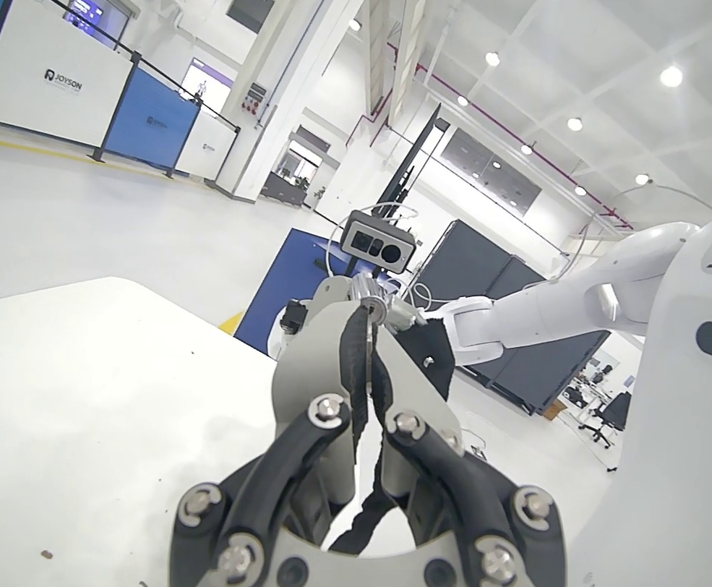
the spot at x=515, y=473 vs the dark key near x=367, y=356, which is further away spot at x=515, y=473
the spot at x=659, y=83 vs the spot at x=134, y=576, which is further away spot at x=659, y=83
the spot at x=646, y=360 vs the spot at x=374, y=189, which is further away spot at x=374, y=189
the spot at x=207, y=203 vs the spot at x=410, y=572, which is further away spot at x=207, y=203
